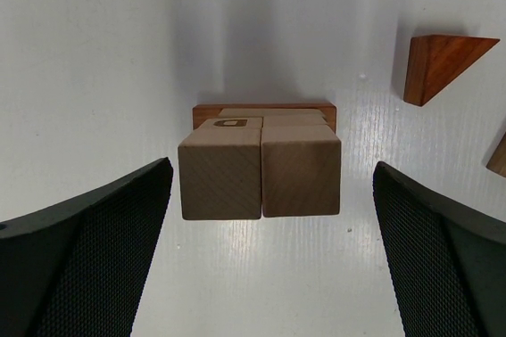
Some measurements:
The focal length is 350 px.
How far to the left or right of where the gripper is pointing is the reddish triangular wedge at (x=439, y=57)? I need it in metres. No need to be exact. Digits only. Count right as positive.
0.09
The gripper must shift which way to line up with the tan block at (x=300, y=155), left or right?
right
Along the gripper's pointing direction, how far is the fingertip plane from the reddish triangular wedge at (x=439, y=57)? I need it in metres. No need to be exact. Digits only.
0.08
